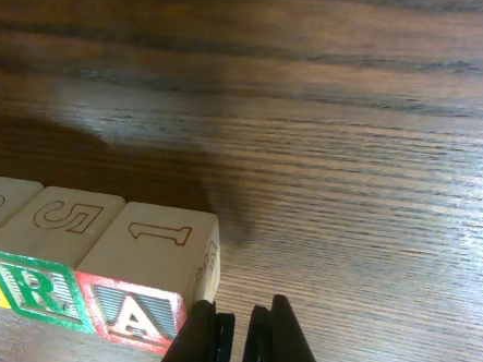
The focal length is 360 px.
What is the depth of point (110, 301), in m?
0.094
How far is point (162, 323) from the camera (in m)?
0.092
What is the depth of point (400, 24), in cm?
6.8
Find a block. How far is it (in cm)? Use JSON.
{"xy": [35, 251], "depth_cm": 9.7}
